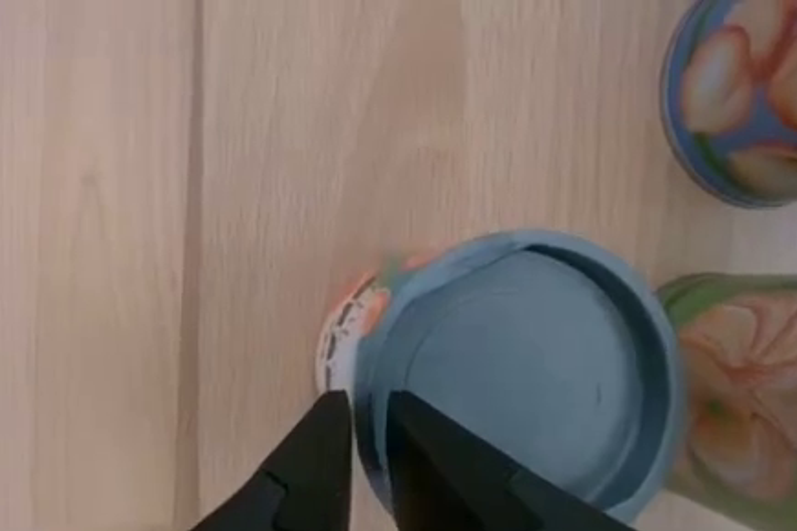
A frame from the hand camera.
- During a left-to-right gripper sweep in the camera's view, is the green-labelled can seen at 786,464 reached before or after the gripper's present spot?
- After
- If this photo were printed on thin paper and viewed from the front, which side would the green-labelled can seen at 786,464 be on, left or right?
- Right
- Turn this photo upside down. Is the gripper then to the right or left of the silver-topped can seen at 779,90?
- Right
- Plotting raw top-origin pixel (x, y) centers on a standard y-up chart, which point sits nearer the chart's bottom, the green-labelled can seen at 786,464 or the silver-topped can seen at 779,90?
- The silver-topped can
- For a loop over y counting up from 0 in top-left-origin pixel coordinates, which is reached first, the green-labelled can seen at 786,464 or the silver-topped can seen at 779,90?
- The silver-topped can
